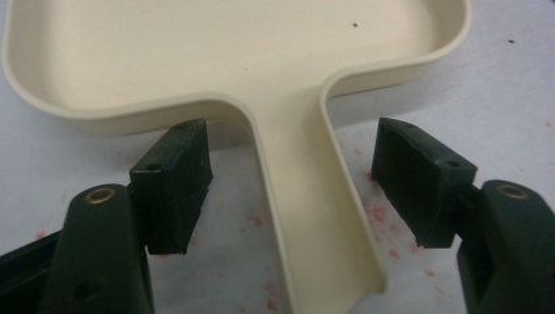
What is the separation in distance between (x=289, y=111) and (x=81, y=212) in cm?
7.7

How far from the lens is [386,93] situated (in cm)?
11.9

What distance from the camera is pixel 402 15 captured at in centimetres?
13.5

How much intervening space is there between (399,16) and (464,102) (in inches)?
2.00

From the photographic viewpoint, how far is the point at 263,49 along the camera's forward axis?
12.4 cm

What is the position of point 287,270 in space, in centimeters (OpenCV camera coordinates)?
(0.4, 3.7, 9.1)

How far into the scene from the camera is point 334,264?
0.095 metres

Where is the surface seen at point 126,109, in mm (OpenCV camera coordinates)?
(-49, -16, 93)

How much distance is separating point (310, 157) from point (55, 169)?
0.303 ft

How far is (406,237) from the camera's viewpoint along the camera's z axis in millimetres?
99

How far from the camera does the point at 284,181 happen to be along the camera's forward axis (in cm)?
10.4

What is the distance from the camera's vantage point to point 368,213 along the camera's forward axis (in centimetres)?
10.1

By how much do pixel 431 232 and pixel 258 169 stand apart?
5.7cm

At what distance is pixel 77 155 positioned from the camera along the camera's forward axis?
0.337ft

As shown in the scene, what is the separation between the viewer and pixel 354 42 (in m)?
0.128

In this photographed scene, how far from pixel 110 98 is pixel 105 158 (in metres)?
0.026

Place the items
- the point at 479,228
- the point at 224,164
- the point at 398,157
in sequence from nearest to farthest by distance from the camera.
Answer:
1. the point at 479,228
2. the point at 398,157
3. the point at 224,164

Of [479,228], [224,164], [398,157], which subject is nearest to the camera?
[479,228]

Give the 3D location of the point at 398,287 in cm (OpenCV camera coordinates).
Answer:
(4.1, 4.3, 9.3)

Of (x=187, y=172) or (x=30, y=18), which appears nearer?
(x=187, y=172)

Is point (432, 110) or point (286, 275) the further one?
point (432, 110)

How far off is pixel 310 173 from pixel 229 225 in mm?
35

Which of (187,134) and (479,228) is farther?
(187,134)
